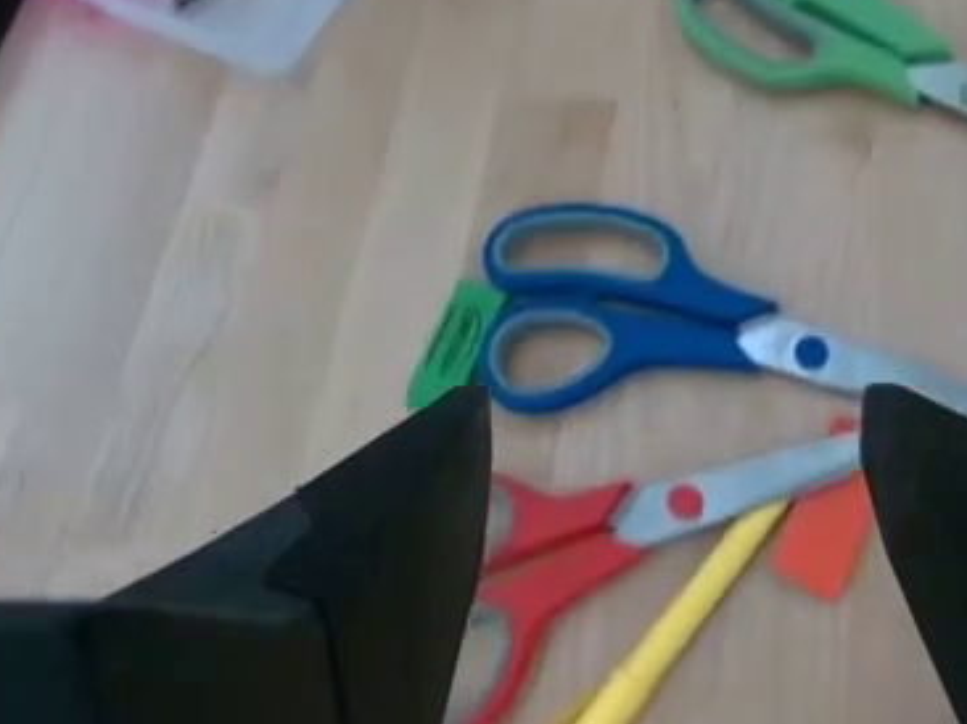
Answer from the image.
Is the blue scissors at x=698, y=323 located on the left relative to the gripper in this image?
No
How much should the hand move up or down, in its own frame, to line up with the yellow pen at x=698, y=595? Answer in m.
For the arm to point straight at the yellow pen at x=698, y=595, its up/down shift in the end effector's frame is 0.110 metres down.
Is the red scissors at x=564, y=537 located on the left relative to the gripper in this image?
Yes
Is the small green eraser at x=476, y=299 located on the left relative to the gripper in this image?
Yes
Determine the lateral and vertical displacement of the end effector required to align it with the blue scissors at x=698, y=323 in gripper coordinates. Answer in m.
To line the gripper up with the blue scissors at x=698, y=323 in its own frame, it should move 0.019 metres to the right and 0.051 metres down.
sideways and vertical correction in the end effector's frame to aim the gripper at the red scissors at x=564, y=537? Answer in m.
To center the red scissors at x=564, y=537 on the tool axis, the gripper moves 0.022 metres to the left and 0.104 metres down.
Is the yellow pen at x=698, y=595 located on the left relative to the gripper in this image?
No
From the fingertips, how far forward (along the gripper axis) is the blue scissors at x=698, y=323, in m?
That'd be 0.153 metres.
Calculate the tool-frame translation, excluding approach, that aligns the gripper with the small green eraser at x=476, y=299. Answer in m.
Go 0.055 metres to the left and 0.053 metres down.
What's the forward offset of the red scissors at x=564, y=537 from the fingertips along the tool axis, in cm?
11.6 centimetres along the approach axis.
